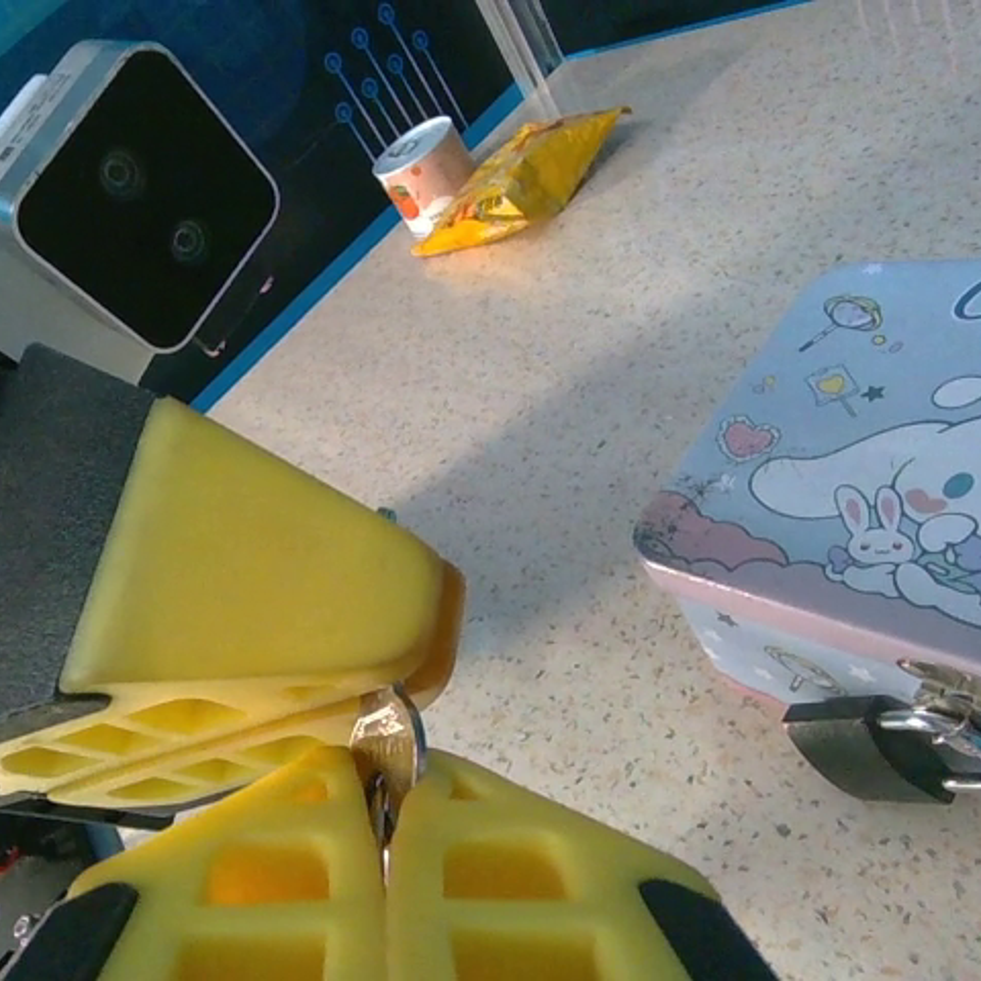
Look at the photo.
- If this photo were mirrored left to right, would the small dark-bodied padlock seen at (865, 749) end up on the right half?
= no
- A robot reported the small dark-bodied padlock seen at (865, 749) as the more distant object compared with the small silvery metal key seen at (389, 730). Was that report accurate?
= yes
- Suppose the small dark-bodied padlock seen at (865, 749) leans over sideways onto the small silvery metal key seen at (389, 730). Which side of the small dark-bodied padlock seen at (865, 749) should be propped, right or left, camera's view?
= left
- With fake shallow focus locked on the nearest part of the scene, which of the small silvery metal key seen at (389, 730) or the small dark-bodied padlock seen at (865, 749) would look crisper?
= the small silvery metal key
